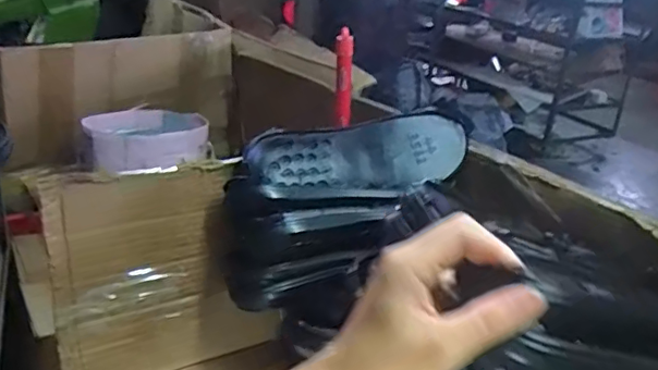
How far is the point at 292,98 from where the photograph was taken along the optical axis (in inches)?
54.86

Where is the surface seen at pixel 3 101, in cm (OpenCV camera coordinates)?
(-58.7, -15.0, 110.3)

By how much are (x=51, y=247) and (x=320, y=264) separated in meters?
0.284

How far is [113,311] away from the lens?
680mm

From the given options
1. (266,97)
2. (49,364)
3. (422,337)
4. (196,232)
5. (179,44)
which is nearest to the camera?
(422,337)

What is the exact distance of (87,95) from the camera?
1251 millimetres

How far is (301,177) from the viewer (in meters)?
0.723

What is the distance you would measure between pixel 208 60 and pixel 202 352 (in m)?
0.743

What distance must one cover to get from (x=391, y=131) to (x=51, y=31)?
180.9cm

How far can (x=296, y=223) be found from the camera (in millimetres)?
643

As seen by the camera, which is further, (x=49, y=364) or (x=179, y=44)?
(x=179, y=44)

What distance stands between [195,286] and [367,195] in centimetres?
23.1

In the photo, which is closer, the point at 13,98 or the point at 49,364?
the point at 49,364

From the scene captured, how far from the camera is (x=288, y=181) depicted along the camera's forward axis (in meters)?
0.723

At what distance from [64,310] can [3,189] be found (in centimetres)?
73.0

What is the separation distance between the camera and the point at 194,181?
0.699 meters

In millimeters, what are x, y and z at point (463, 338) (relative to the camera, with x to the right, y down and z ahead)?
(68, 78, 311)

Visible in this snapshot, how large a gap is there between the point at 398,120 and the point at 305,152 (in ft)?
0.443

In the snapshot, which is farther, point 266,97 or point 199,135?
point 266,97

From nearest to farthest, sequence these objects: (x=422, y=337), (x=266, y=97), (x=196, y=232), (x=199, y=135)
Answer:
(x=422, y=337) → (x=196, y=232) → (x=199, y=135) → (x=266, y=97)

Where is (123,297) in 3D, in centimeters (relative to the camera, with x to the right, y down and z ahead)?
(-22.9, 12.6, 68.3)

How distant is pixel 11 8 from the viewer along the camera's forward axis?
2061 millimetres

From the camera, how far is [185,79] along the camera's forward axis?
1307 mm
